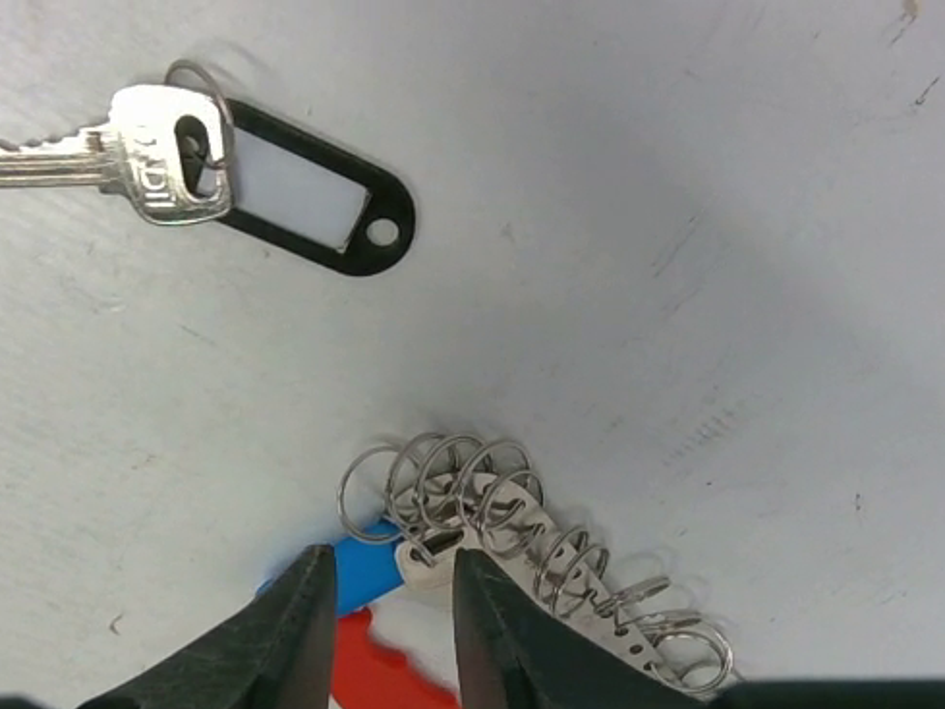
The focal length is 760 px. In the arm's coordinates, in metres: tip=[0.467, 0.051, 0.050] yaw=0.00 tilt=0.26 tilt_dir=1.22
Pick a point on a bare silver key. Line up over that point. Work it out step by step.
Bare silver key: at (126, 155)
Spot straight below the gripper: (379, 438)
Gap right in the picture ≈ -0.046 m
Gap up in the picture ≈ 0.067 m
Picture right, in the arm's axes = (cos(yaw), sin(yaw)) = (cos(0.00), sin(0.00)) = (1.000, 0.000)
Picture up, in the arm's axes = (-sin(yaw), cos(yaw)) = (0.000, 1.000)
Move = gap right * picture right + gap up * picture up = -0.046 * (1.000, 0.000) + 0.067 * (0.000, 1.000) = (-0.046, 0.067) m
New position = tip + move = (0.467, 0.051) + (-0.046, 0.067) = (0.421, 0.118) m
Length of the move = sqrt((-0.046)^2 + 0.067^2) = 0.081 m
Already lined up (within 0.02 m)? 0.081 >= 0.02, so no
